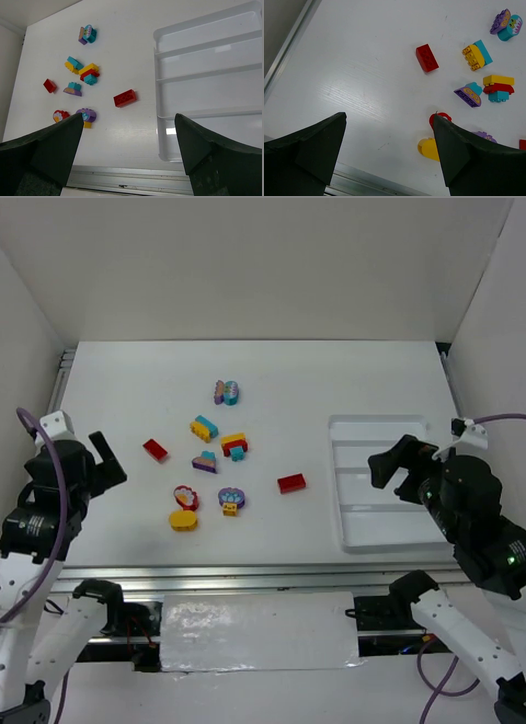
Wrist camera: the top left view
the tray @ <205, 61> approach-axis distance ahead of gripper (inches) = 10.3
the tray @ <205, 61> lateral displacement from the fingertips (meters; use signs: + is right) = 0.188
